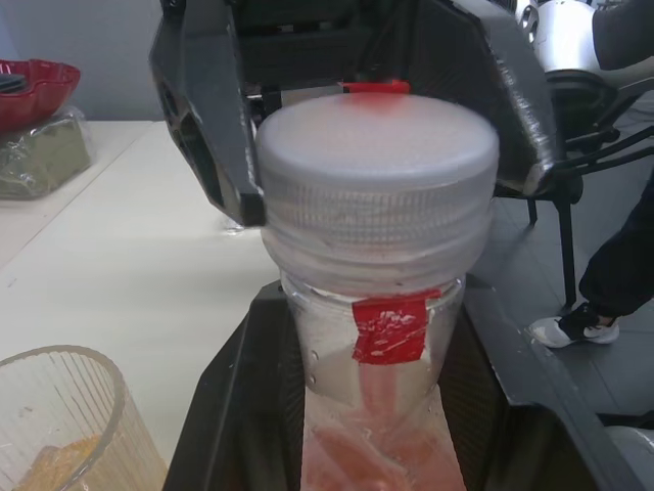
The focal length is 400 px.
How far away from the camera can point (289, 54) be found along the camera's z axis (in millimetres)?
109

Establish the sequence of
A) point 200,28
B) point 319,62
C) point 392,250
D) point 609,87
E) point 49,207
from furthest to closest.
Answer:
point 49,207, point 609,87, point 319,62, point 200,28, point 392,250

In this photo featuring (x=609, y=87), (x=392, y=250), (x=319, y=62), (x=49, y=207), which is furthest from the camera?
(x=49, y=207)

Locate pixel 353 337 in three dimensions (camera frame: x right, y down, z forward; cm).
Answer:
(0.4, 1.4, 6.2)

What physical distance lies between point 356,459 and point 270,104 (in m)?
0.097

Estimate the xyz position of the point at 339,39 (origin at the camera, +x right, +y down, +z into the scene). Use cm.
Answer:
(0.4, -5.5, 10.8)

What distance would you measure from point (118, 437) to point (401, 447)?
0.102 meters

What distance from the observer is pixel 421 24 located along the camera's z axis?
3.47 inches

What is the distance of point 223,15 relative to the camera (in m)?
0.076

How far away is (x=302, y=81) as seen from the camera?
0.379 ft

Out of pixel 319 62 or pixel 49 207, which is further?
pixel 49 207

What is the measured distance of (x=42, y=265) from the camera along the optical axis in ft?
1.193

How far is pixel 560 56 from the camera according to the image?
23.0cm

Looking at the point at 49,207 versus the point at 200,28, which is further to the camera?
the point at 49,207

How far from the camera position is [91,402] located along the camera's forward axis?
169mm

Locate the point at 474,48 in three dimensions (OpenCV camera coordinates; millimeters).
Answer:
(25, -33, 67)

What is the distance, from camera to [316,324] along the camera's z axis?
65mm

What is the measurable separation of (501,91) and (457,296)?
0.108ft

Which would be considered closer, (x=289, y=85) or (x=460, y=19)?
(x=460, y=19)

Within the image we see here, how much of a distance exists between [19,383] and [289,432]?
15.3cm

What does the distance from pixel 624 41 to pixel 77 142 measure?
54.7 cm

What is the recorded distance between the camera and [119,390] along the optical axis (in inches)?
5.79
